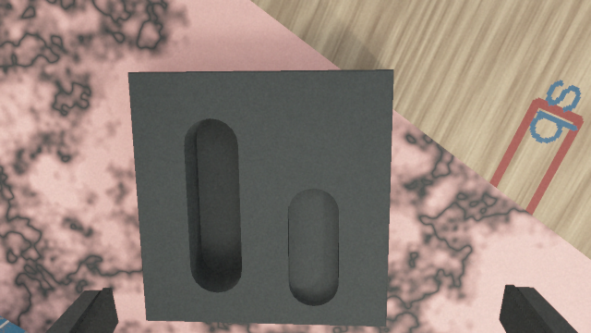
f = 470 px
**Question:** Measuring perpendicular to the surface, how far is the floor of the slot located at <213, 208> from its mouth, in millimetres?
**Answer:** 13mm

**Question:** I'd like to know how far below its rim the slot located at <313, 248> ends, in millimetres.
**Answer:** 3mm

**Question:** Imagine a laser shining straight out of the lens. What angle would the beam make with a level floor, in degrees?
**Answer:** 79 deg

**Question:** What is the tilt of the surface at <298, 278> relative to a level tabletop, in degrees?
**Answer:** 0 deg

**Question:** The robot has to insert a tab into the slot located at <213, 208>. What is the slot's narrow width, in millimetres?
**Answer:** 16mm

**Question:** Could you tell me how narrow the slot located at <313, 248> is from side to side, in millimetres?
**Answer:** 15mm

